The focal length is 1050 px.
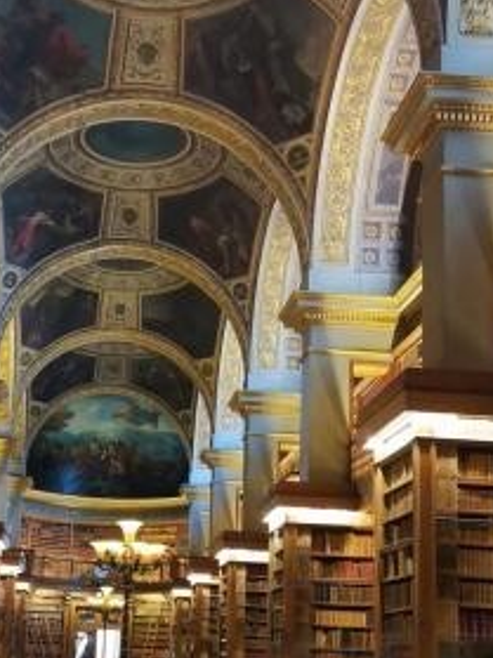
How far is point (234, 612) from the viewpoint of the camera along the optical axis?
18058mm

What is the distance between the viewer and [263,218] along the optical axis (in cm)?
1948

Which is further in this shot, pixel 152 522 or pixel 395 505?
pixel 152 522

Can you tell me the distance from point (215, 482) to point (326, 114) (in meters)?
11.2

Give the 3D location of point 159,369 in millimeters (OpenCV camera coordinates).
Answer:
(-2491, 1148, 29919)

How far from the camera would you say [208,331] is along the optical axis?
1001 inches

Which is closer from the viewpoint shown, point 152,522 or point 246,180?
point 246,180

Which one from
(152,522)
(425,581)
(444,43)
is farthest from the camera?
(152,522)

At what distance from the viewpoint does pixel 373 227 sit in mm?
14579

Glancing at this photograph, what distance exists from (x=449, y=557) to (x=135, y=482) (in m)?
24.2

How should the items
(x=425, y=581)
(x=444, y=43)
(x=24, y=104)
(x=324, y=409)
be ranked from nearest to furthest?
(x=425, y=581) → (x=444, y=43) → (x=324, y=409) → (x=24, y=104)

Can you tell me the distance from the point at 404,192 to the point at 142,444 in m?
18.8

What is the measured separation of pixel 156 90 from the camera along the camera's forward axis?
1692cm

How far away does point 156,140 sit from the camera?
19951mm

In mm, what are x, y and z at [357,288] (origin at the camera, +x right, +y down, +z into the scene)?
(1454, -506, 14341)

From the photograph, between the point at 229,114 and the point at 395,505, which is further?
the point at 229,114

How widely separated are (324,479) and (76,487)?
63.2ft

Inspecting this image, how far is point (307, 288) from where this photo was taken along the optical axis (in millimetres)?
14331

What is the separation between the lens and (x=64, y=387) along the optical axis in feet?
98.0

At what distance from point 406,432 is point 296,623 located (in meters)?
5.02

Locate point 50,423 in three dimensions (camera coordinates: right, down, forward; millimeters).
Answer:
(-5875, 2814, 31074)

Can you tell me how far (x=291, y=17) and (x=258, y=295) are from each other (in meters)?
5.75

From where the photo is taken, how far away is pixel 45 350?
2598 cm
